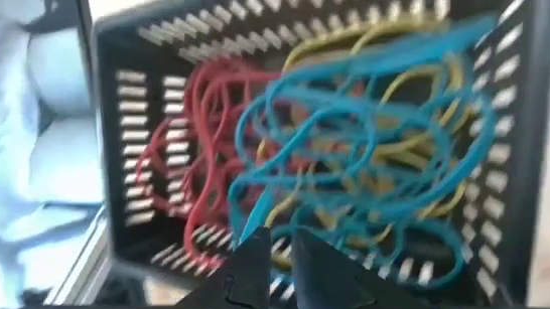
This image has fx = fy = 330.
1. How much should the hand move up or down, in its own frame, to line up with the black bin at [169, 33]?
Up by 6.7 cm.
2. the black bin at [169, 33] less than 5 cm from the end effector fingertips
No.
